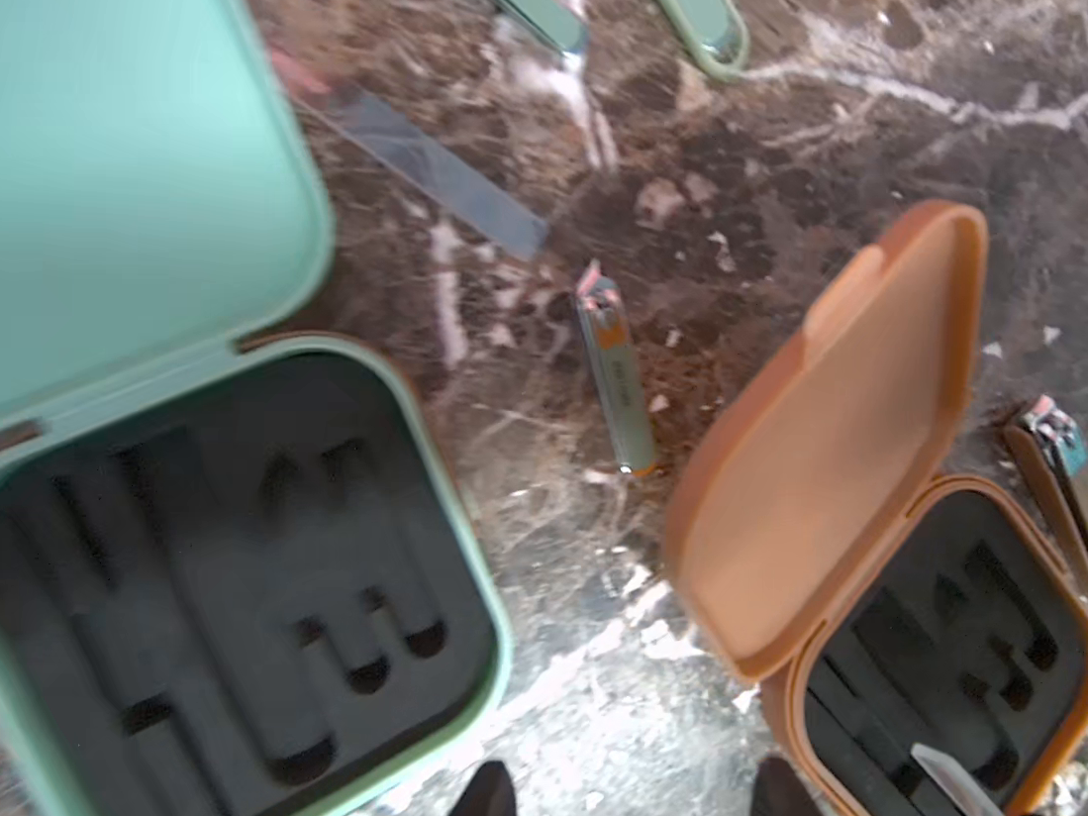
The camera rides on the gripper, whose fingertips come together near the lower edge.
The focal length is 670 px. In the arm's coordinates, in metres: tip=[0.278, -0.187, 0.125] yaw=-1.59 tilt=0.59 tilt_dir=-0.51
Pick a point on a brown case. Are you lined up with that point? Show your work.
Brown case: at (813, 486)
Where the gripper would land: (520, 617)
Error right in the picture ~ 0.076 m
Error up in the picture ~ 0.036 m
Picture right, in the arm's axes = (cos(yaw), sin(yaw)) = (cos(-1.59), sin(-1.59)) = (-0.019, -1.000)
Picture up, in the arm's axes = (-sin(yaw), cos(yaw)) = (1.000, -0.019)
Move = error right * picture right + error up * picture up = 0.076 * (-0.019, -1.000) + 0.036 * (1.000, -0.019) = (0.035, -0.077) m
New position = tip + move = (0.278, -0.187) + (0.035, -0.077) = (0.313, -0.264) m
Distance to move = sqrt(0.035**2 + (-0.077)**2) = 0.085 m
Lined up (within 0.02 m)? 0.085 >= 0.02, so no
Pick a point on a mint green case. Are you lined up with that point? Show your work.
Mint green case: at (14, 205)
Where the gripper would land: (520, 617)
Error right in the picture ~ -0.104 m
Error up in the picture ~ 0.091 m
Picture right, in the arm's axes = (cos(yaw), sin(yaw)) = (cos(-1.59), sin(-1.59)) = (-0.019, -1.000)
Picture up, in the arm's axes = (-sin(yaw), cos(yaw)) = (1.000, -0.019)
Move = error right * picture right + error up * picture up = -0.104 * (-0.019, -1.000) + 0.091 * (1.000, -0.019) = (0.093, 0.102) m
New position = tip + move = (0.278, -0.187) + (0.093, 0.102) = (0.371, -0.085) m
Distance to move = sqrt(0.093**2 + 0.102**2) = 0.138 m
Lined up (within 0.02 m)? 0.138 >= 0.02, so no
